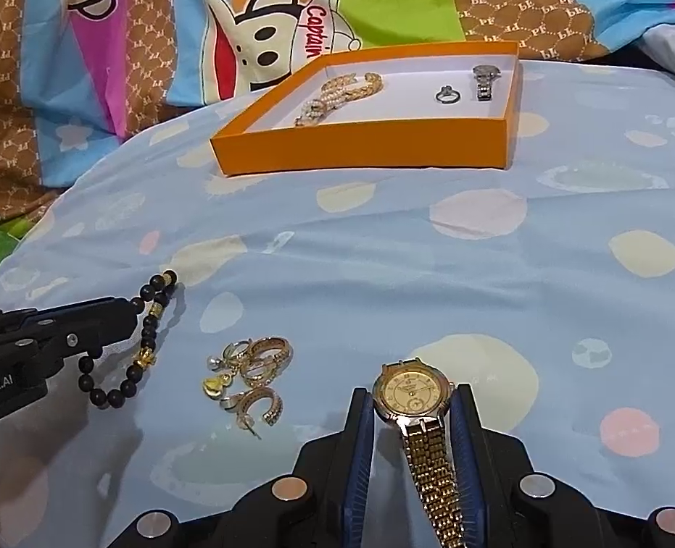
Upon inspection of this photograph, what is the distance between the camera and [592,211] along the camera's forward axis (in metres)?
0.194

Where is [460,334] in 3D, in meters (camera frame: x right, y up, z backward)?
(0.046, -0.023, -0.163)

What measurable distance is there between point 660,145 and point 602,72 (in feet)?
0.536

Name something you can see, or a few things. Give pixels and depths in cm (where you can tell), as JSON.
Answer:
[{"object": "silver ring", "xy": [446, 95]}, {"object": "gold watch", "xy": [413, 393], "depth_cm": 12.2}]

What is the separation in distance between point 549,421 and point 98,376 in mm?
206

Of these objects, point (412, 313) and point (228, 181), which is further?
point (228, 181)

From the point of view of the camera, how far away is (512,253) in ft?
0.615

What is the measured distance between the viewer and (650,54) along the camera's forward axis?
342 millimetres

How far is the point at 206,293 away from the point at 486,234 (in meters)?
0.142

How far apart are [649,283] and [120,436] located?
0.233 metres

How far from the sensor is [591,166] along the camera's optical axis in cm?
22.3

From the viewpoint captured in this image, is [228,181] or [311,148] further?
[228,181]

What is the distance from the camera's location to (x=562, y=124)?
269mm

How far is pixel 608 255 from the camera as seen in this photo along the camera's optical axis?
0.169m

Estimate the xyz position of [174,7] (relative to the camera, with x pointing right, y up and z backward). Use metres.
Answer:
(-0.257, 0.390, -0.550)

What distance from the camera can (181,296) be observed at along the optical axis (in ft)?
0.759

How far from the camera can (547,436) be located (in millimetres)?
122

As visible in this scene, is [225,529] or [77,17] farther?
[77,17]
